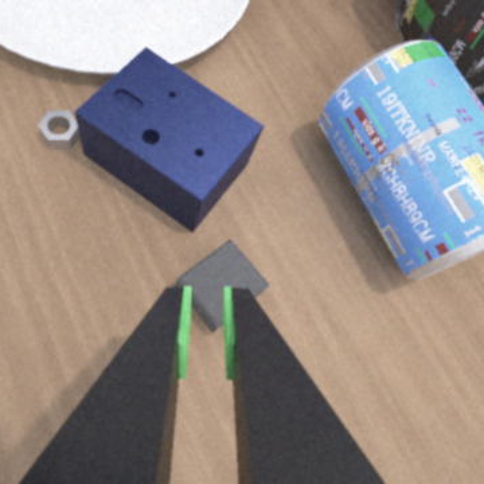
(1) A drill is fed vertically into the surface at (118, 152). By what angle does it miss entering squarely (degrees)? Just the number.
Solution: 89
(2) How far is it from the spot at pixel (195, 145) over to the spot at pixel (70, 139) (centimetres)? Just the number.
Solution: 7.6
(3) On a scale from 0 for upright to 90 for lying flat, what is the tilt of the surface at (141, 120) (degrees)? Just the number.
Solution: 90
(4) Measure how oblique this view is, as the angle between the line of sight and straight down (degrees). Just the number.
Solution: 25
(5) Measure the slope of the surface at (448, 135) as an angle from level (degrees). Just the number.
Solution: 20
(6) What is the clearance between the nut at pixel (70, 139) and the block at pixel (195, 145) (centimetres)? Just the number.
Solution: 0.8
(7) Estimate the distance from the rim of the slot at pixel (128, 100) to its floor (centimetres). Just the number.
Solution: 0.3
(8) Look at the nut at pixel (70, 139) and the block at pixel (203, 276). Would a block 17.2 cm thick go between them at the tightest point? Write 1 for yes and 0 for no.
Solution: 0
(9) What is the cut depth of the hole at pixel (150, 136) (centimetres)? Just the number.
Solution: 1.1
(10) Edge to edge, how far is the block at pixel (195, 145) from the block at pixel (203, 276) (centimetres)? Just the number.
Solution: 1.8
